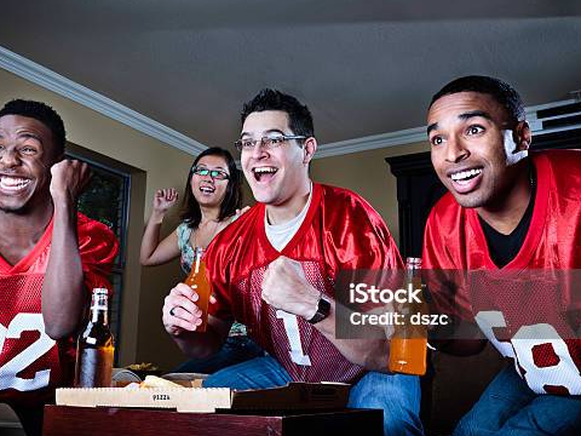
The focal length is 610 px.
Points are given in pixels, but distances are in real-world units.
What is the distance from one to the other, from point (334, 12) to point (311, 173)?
1281mm

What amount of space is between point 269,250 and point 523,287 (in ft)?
2.09

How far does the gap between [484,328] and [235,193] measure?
4.95ft

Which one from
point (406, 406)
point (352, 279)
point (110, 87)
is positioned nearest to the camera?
point (406, 406)

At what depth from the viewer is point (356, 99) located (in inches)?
124

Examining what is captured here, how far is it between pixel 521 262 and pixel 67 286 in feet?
3.84

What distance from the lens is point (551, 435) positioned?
4.07 feet

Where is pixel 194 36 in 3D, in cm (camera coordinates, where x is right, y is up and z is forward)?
(-42, 79, 264)

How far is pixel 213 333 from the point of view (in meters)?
1.63

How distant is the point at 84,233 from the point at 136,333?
4.96ft

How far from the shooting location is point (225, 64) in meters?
2.86

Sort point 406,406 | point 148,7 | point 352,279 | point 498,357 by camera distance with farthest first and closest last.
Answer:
1. point 148,7
2. point 498,357
3. point 352,279
4. point 406,406

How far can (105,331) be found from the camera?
1.58 meters

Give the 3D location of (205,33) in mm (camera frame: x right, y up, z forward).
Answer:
(-370, 799, 2622)

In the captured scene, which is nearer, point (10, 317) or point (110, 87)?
point (10, 317)

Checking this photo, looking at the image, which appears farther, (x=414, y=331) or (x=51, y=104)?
(x=51, y=104)

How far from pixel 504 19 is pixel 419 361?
173 centimetres

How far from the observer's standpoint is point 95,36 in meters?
2.62

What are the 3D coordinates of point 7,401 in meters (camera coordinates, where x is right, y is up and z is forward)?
(-0.80, -0.52, 1.69)

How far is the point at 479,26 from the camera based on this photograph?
2588 millimetres

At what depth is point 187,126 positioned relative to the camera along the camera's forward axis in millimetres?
3358

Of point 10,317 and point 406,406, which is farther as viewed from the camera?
point 10,317

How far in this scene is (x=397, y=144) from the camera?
11.6ft
